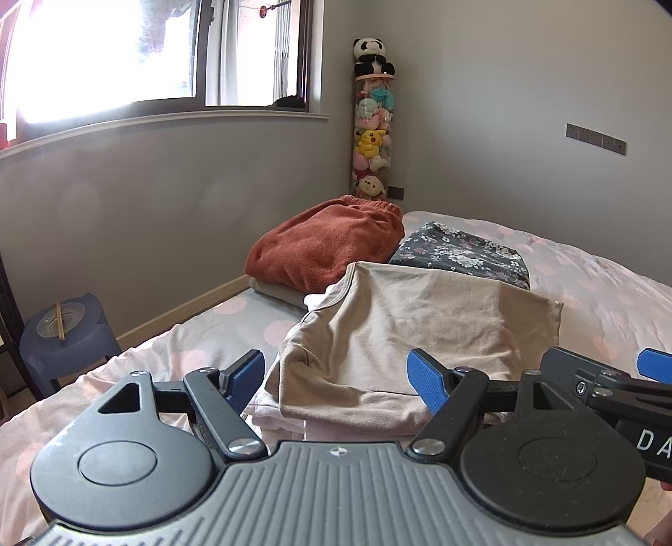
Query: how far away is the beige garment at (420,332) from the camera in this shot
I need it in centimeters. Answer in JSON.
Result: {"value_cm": 32}
